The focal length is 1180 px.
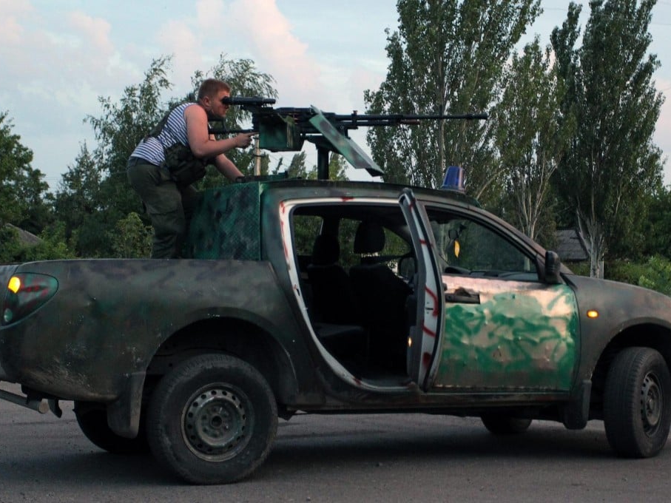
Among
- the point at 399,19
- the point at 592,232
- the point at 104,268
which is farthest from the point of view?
the point at 592,232

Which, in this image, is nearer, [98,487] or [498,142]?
[98,487]

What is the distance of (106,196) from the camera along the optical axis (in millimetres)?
55571

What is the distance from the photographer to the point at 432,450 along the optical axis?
8.32 metres

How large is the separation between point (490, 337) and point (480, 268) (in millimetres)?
582

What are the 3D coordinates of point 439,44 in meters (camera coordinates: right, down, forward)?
(3.21, -6.43, 36.46)

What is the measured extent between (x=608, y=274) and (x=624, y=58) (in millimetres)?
18533

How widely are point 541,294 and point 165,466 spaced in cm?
270

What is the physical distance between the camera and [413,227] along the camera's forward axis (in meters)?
6.97

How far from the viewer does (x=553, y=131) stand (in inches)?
1696

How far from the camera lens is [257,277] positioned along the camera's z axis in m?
6.73

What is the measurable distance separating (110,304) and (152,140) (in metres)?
1.83

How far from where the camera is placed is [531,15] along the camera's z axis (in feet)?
123

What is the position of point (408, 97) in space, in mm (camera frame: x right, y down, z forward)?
(2272, -4835, 36880)

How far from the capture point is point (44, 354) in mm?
6120

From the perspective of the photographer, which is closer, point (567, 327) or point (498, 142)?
point (567, 327)

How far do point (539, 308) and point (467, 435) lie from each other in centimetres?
211

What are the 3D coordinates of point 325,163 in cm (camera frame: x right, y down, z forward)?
(-7, -62, 823)

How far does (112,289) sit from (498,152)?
106 feet

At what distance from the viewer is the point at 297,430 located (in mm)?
9551

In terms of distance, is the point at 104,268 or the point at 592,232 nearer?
the point at 104,268

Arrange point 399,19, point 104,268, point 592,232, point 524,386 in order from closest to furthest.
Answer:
point 104,268
point 524,386
point 399,19
point 592,232

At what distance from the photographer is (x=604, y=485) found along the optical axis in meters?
6.76
